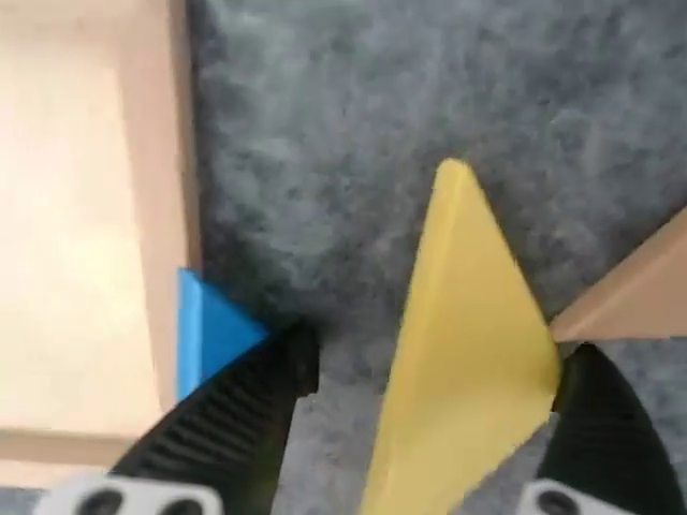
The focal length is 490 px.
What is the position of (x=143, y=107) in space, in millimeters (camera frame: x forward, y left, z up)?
(88, 35, 26)

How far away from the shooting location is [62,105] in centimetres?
9.5

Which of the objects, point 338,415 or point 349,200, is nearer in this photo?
point 349,200

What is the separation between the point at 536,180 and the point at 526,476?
93 mm

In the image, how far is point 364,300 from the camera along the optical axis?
0.12 m

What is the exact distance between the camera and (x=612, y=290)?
110 mm

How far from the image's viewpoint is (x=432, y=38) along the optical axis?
9.0 cm

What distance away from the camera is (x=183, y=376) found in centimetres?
11.0

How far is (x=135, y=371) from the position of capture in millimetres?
125

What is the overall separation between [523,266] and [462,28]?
5.4 centimetres

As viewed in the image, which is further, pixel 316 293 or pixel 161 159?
pixel 316 293

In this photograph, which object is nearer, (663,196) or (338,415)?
(663,196)

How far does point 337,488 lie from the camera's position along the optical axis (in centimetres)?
15.0

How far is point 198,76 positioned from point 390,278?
0.06m

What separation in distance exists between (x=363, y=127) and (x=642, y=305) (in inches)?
2.92

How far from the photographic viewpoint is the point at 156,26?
0.270ft

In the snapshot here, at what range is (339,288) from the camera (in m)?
0.12

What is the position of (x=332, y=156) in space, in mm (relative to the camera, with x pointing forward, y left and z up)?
(103, 1, 20)

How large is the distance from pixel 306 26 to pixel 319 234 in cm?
4.4

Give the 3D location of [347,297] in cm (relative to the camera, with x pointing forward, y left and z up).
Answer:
(12.1, -0.2, -1.1)

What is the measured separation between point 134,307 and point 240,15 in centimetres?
6.9
